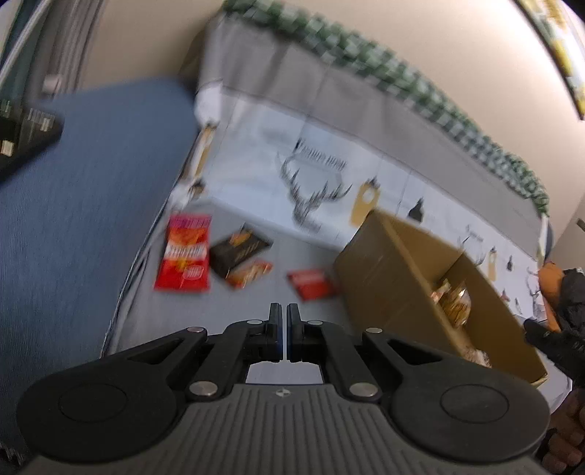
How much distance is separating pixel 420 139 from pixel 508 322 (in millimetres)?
511

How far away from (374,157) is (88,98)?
606mm

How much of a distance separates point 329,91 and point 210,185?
0.343 meters

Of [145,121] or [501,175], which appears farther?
[501,175]

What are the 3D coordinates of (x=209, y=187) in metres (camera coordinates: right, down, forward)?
(-0.151, -0.113, 0.524)

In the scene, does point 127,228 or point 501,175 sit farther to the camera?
point 501,175

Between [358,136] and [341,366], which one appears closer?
[341,366]

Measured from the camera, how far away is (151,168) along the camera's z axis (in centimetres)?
24.0

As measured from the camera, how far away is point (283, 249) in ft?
1.484

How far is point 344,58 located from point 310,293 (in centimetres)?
53.1

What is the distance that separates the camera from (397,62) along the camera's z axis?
650 millimetres

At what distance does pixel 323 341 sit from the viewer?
0.292 feet

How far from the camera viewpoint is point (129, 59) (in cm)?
57.1

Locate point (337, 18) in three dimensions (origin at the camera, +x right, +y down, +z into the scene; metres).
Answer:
(0.154, -0.665, 0.589)

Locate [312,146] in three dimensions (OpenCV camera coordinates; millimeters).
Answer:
(62, -220, 590)

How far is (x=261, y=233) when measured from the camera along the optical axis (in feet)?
1.513

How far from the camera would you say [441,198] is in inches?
27.66

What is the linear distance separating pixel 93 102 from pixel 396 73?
667 mm

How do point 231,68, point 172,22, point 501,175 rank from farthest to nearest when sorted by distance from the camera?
point 501,175 → point 172,22 → point 231,68

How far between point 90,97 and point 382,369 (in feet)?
1.117

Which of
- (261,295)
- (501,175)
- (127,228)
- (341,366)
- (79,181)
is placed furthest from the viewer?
(501,175)

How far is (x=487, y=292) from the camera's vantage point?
1.385ft

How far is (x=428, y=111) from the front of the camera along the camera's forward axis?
1.986ft
